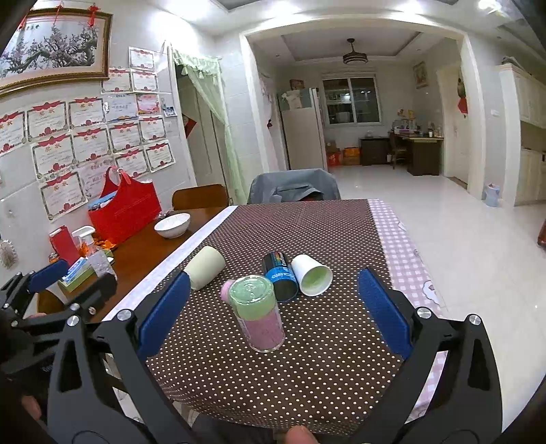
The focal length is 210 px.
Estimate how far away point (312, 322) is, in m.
0.345
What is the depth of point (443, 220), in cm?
172.5
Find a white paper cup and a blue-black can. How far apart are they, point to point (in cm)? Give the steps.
White paper cup: at (312, 278), depth: about 41.9 cm
Blue-black can: at (279, 276), depth: about 39.5 cm
Gap in the image plane: about 7.1 cm
Depth gap = 41.9 - 39.5 = 2.4 cm
Distance = sqrt(gap in the image plane^2 + depth gap^2) = sqrt(7.1^2 + 2.4^2) = 7.5 cm
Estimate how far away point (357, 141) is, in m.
4.470
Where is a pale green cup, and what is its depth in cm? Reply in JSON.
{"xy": [205, 267], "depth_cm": 47.3}
